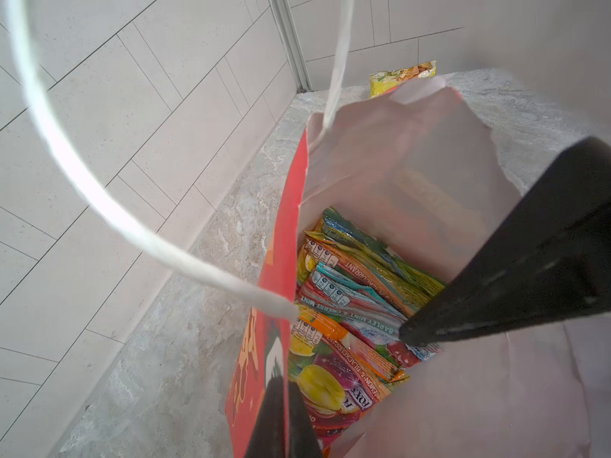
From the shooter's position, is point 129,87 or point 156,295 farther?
point 156,295

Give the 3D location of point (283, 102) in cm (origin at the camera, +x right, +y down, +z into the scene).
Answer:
(-7.2, -35.6, 79.0)

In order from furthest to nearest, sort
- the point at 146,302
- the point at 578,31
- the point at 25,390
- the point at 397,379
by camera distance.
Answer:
the point at 578,31 → the point at 146,302 → the point at 25,390 → the point at 397,379

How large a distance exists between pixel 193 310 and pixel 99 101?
368 millimetres

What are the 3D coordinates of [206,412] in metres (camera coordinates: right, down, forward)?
(-0.140, 0.243, 0.337)

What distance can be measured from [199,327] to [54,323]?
0.774 ft

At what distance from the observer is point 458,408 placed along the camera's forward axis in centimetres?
26.7

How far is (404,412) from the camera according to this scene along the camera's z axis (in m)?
0.28

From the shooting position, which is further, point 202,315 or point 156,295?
point 156,295

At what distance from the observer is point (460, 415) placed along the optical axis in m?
0.26

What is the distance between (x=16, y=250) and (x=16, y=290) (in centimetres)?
5.7

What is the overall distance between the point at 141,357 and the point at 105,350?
3.57 inches

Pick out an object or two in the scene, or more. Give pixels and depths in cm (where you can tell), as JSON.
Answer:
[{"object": "pale mint packet", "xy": [361, 317], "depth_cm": 26.9}, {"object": "white cord handle", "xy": [84, 178]}]

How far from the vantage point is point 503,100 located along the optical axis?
499 millimetres

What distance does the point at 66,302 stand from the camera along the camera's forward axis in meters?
0.39

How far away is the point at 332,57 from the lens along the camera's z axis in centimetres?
75.0

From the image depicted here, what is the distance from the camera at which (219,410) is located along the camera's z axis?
334mm

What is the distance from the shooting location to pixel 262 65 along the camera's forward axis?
0.69 metres
